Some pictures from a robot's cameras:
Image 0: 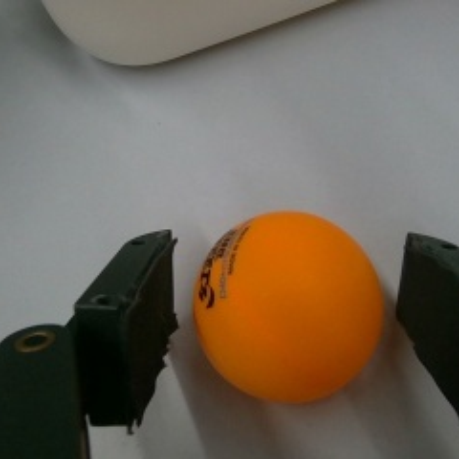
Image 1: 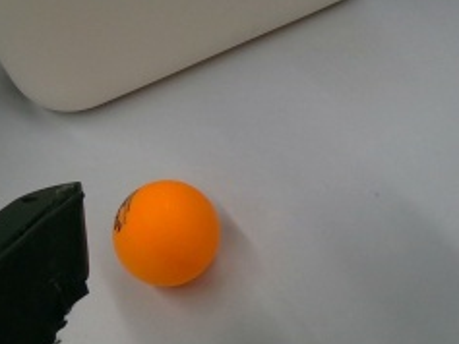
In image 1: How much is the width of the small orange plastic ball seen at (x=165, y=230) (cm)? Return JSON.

{"answer_cm": 3.8}

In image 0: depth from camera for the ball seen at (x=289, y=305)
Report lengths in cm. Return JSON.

{"answer_cm": 7.4}

